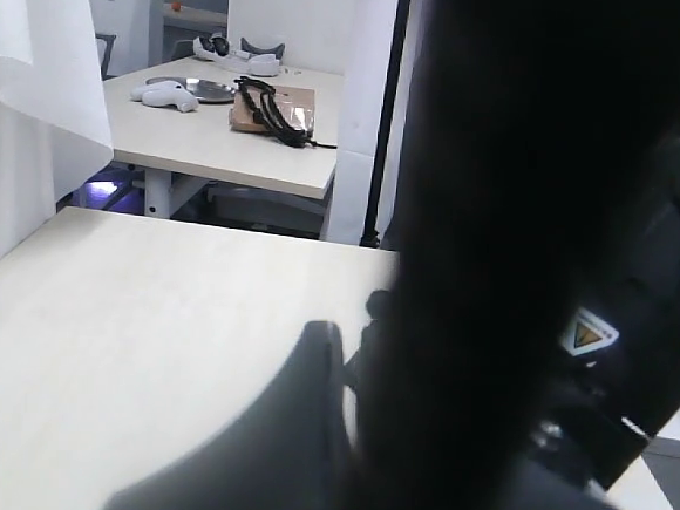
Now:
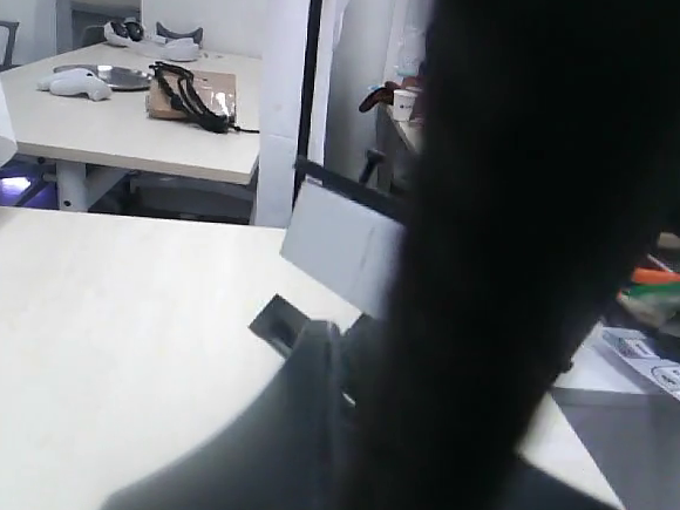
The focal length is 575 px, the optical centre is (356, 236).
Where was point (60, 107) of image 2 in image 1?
[151, 117]
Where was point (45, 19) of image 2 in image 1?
[140, 33]
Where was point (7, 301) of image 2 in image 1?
[96, 302]
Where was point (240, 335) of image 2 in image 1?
hidden
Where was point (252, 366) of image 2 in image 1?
hidden
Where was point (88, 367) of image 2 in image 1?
[166, 372]
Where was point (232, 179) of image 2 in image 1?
[306, 193]
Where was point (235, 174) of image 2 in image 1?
[309, 188]
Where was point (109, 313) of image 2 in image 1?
[188, 320]
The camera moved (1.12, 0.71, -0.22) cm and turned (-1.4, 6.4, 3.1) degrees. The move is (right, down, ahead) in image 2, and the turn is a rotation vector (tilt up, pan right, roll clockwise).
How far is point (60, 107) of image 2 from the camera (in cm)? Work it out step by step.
Same point in image 1: (151, 117)
Lens distortion: small
Without the rotation = (151, 117) rotated by (1.4, -6.4, -3.1) degrees = (67, 110)
Disparity in x = 67 − 60 = 7 px, too small to triangulate
Estimated depth ≈ 154.6 cm
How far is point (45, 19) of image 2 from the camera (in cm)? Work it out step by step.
Same point in image 1: (140, 33)
Lens distortion: small
Without the rotation = (140, 33) rotated by (1.4, -6.4, -3.1) degrees = (49, 21)
Disparity in x = 49 − 45 = 4 px, too small to triangulate
Estimated depth ≈ 215.6 cm
